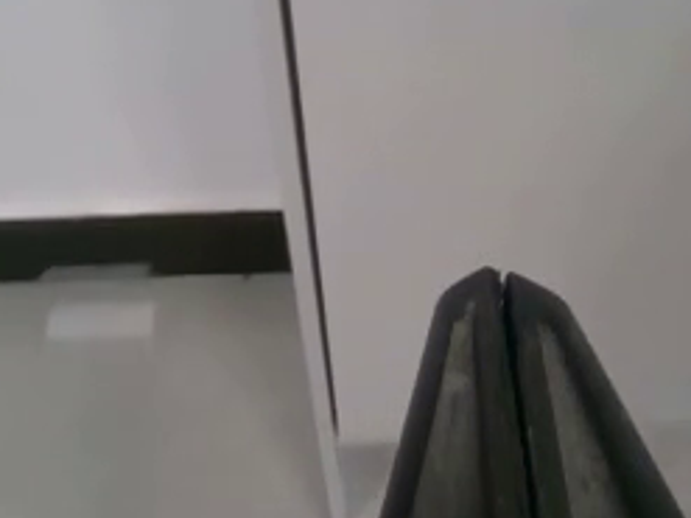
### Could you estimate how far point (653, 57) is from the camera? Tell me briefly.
Approximately 33.4 centimeters.

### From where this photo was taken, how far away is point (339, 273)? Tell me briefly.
About 40.9 centimeters.

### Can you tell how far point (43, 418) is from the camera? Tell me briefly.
About 64.7 centimeters.

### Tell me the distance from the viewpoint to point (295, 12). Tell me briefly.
I'd say 32.2 centimeters.

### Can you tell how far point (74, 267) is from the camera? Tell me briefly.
The depth is 72.7 centimeters.

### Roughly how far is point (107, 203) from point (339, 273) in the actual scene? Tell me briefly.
They're about 33.6 centimeters apart.

